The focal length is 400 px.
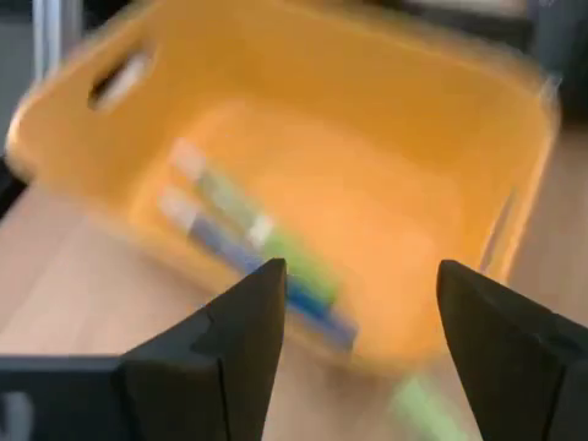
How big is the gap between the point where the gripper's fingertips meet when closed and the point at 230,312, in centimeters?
4.5

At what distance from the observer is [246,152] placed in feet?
0.829

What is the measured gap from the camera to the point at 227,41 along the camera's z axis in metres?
0.248

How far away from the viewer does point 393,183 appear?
0.765 feet

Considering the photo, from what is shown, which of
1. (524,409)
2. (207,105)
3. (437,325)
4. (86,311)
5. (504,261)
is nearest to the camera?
(524,409)

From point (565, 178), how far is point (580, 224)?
0.033m

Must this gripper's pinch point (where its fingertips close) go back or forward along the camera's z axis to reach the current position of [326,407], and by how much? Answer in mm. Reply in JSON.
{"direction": "forward", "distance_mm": 73}

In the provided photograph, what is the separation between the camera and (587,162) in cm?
23.4

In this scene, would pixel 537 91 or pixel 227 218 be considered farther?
pixel 227 218

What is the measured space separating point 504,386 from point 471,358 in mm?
12

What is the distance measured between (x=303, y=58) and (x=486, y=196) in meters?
0.131

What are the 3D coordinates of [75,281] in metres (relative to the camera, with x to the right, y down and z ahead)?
(-0.118, 0.033, 0.224)

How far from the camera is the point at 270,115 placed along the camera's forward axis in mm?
265

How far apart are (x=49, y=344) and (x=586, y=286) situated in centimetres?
27.8

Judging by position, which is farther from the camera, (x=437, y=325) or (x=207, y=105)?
(x=207, y=105)

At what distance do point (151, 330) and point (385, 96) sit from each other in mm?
178

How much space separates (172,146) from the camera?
0.818 feet

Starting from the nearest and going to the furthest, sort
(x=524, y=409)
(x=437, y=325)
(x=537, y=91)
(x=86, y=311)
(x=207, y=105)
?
(x=524, y=409), (x=537, y=91), (x=437, y=325), (x=86, y=311), (x=207, y=105)

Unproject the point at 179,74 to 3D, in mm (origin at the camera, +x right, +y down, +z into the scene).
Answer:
(-70, -90, 249)

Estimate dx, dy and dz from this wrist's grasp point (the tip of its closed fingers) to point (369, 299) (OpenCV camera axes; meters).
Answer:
(0.020, 0.022, 0.094)

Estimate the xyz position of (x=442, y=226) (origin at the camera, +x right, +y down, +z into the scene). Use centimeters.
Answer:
(8.3, 0.3, 21.7)

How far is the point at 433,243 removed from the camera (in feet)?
0.699

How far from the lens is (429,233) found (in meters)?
0.216

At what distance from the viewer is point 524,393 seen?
0.066 meters

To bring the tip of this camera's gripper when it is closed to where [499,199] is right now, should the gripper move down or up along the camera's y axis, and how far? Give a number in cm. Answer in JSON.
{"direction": "up", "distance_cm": 2.9}

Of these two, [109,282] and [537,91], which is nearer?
[537,91]

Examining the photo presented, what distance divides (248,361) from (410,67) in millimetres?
178
